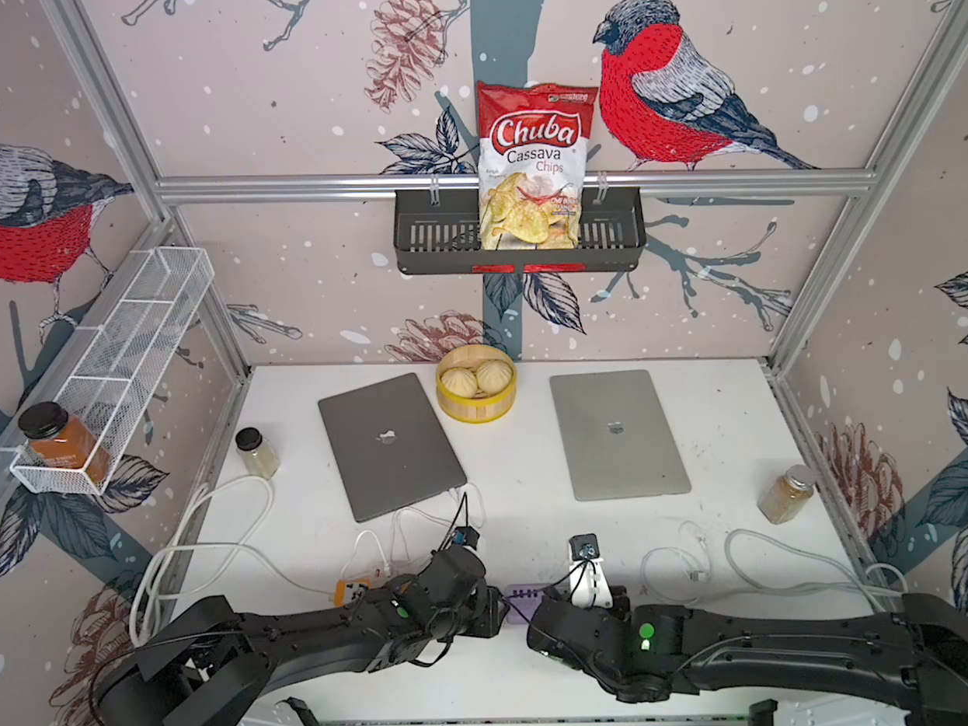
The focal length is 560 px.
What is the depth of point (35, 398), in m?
0.699
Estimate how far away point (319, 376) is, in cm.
121.0
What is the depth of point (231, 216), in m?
1.005
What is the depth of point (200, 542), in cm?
96.5
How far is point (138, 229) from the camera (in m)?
0.946
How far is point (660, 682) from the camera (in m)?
0.535
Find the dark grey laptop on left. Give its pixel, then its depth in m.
(391, 452), 1.080 m
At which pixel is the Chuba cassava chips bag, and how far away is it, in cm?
(532, 138), 86.5 cm
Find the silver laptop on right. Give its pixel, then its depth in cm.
(617, 437), 109.1 cm
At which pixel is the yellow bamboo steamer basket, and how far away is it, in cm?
(476, 383), 113.1 cm
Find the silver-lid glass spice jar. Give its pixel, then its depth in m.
(786, 495), 0.927 m
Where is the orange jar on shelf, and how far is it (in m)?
(82, 434), 0.647 m
